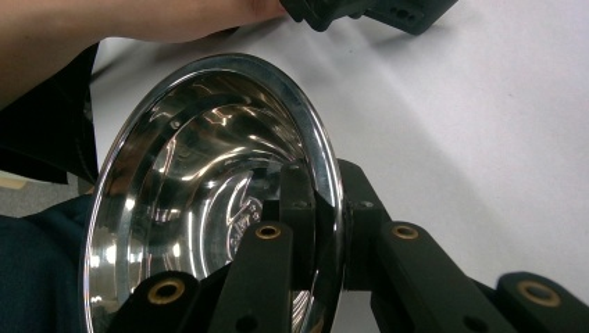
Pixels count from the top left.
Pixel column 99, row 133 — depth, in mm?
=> 246 mm
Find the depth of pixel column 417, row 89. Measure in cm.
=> 14.6 cm
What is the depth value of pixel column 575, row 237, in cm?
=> 10.4 cm
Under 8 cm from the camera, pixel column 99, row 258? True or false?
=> false
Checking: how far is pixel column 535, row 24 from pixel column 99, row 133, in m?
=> 0.293 m
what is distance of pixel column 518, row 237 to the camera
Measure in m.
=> 0.111 m
